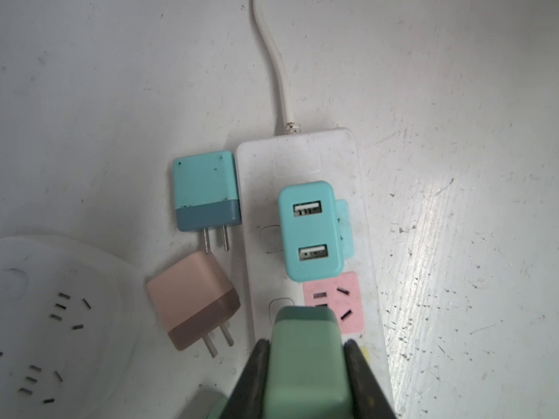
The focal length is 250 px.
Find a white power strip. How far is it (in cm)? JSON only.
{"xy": [276, 162], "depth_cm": 15.7}
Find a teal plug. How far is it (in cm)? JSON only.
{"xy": [205, 173], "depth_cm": 16.0}
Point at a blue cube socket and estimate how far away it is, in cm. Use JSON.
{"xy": [318, 247], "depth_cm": 10.9}
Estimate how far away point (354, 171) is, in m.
0.16
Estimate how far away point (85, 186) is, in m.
0.18
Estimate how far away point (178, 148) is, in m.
0.19
